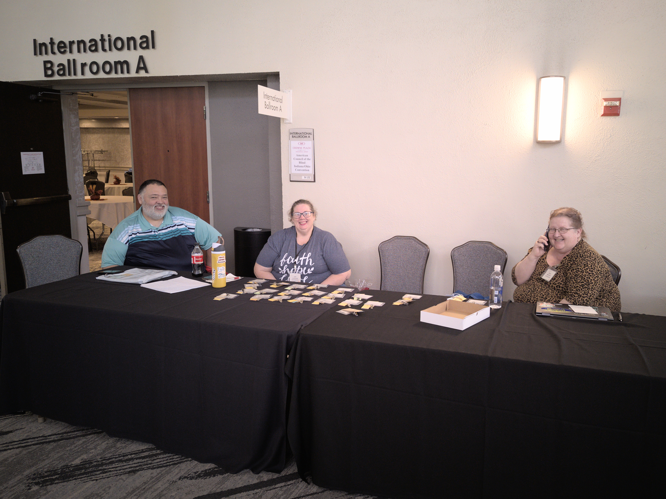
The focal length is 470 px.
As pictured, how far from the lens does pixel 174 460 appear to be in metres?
2.41

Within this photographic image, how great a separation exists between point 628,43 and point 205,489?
395 cm

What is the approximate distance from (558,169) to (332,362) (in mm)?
2649

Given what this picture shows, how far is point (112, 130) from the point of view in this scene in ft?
48.2

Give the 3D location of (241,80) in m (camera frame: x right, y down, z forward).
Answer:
(-0.93, -1.73, 4.78)

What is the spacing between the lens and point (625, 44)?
11.1 feet

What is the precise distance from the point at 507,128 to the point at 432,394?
104 inches

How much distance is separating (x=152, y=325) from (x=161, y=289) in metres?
0.50

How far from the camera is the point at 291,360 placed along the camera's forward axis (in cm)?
208

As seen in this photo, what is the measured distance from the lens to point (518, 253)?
12.6 ft

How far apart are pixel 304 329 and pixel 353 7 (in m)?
3.08

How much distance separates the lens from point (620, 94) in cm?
344

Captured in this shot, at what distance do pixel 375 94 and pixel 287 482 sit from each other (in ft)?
10.2

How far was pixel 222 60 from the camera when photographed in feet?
14.4

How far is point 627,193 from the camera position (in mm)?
3504

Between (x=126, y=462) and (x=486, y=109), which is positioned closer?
(x=126, y=462)

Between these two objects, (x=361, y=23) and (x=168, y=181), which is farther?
(x=168, y=181)

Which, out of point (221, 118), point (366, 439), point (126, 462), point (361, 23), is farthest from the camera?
point (221, 118)

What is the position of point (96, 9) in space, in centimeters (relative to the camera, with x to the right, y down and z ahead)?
(-232, -236, 459)

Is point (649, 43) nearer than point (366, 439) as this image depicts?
No

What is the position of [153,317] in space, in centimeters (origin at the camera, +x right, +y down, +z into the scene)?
(-89, 34, 233)

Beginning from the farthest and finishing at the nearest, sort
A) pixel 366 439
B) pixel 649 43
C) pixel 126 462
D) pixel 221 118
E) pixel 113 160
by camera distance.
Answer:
pixel 113 160 > pixel 221 118 > pixel 649 43 > pixel 126 462 > pixel 366 439

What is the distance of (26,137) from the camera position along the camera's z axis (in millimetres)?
4930
